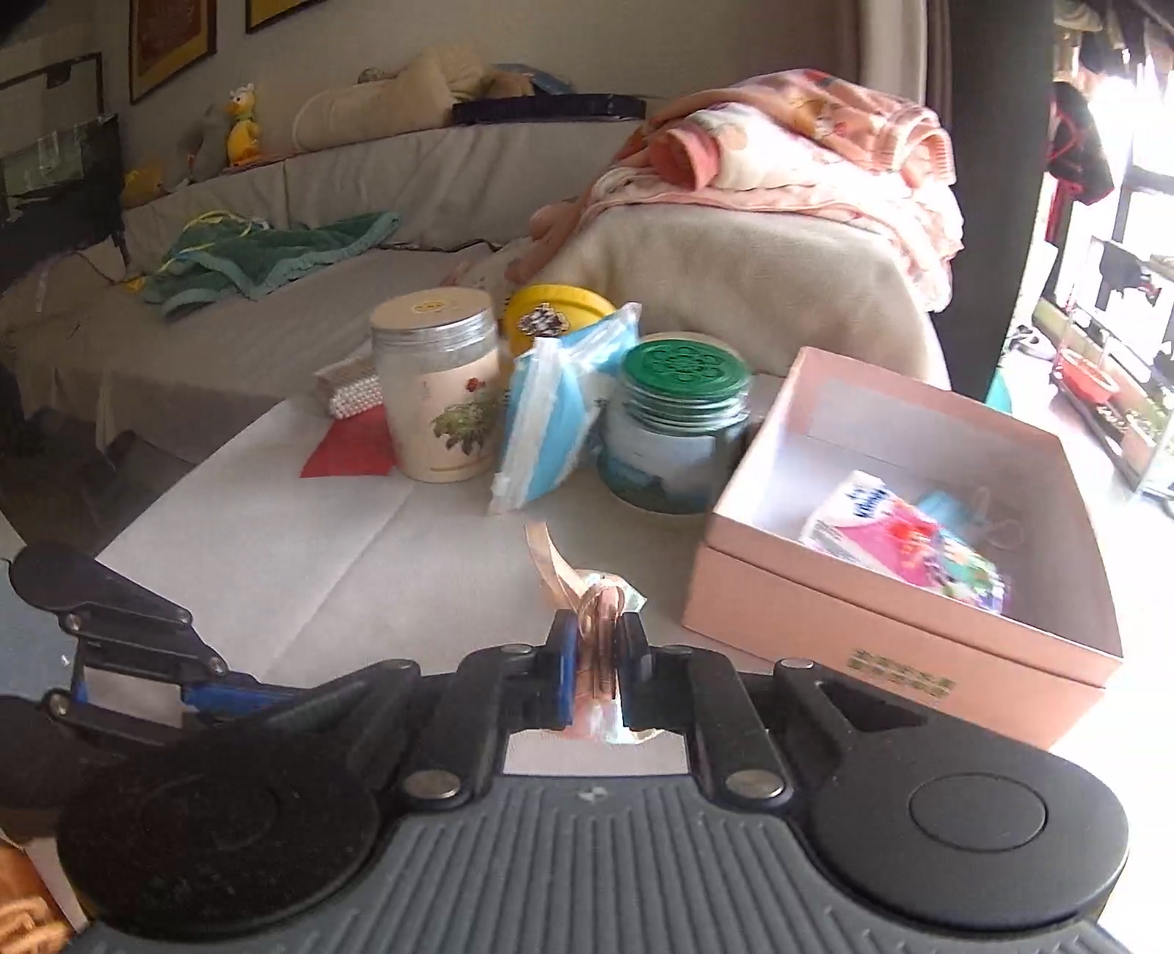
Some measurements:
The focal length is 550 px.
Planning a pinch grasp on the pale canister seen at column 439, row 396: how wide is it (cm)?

Somewhere near 6.8 centimetres.

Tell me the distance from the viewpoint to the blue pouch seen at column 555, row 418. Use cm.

It's roughly 27.0 centimetres from the lens.

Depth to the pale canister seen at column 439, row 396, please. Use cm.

The pale canister seen at column 439, row 396 sits about 28.6 centimetres away.

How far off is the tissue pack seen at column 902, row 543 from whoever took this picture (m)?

0.234 metres from the camera.

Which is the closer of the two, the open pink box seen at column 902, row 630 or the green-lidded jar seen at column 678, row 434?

It looks like the open pink box is nearer.

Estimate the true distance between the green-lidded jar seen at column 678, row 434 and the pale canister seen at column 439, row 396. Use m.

Approximately 0.129 metres.

